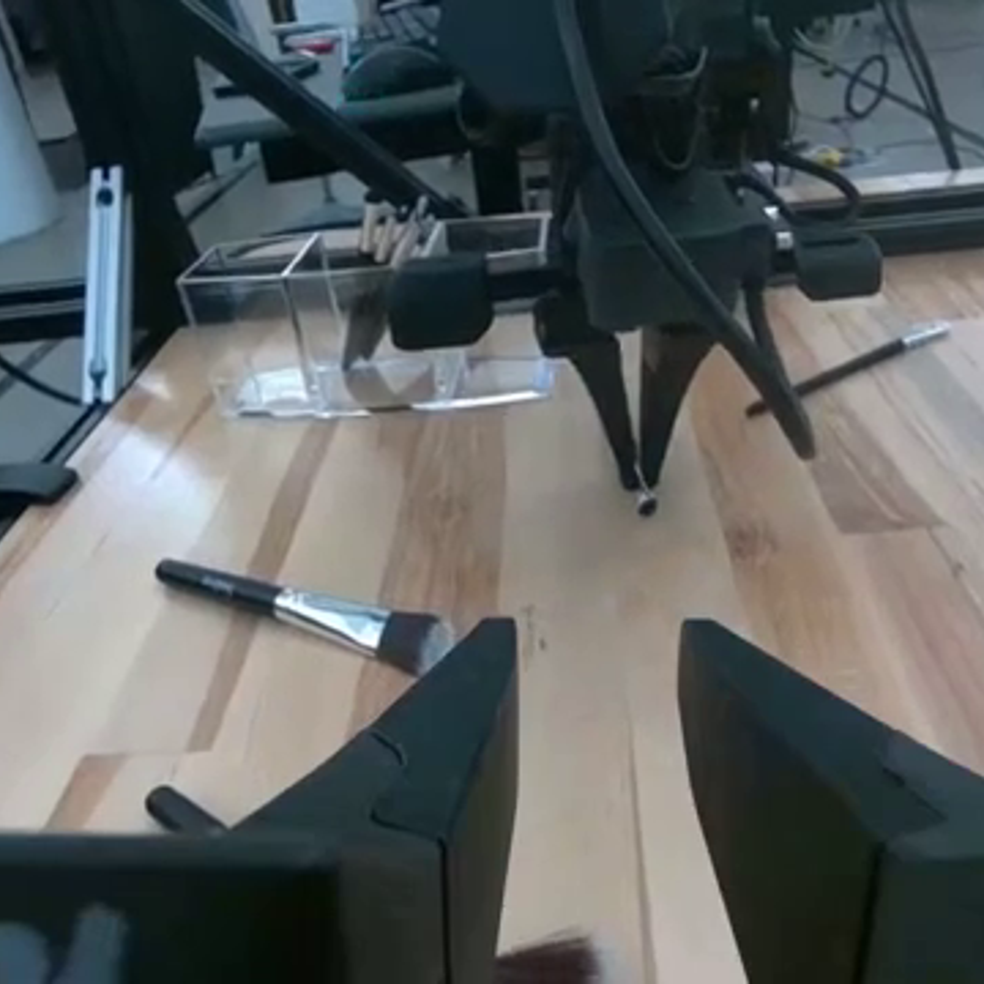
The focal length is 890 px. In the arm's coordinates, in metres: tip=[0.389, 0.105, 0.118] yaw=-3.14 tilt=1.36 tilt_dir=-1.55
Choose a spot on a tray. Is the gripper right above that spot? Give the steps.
Tray: pixel (353, 326)
Where the gripper would land: below the picture
Offset right in the picture: about -0.097 m
Offset up in the picture: about 0.332 m
Picture right, in the arm's axes = (cos(yaw), sin(yaw)) = (cos(-3.14), sin(-3.14)) = (-1.000, -0.002)
Picture up, in the arm's axes = (-sin(yaw), cos(yaw)) = (0.002, -1.000)
Move = offset right * picture right + offset up * picture up = -0.097 * (-1.000, -0.002) + 0.332 * (0.002, -1.000) = (0.098, -0.332) m
New position = tip + move = (0.389, 0.105) + (0.098, -0.332) = (0.487, -0.227) m
Length of the move = sqrt(0.098^2 + (-0.332)^2) = 0.346 m
Lined up (within 0.02 m)? 0.346 >= 0.02, so no
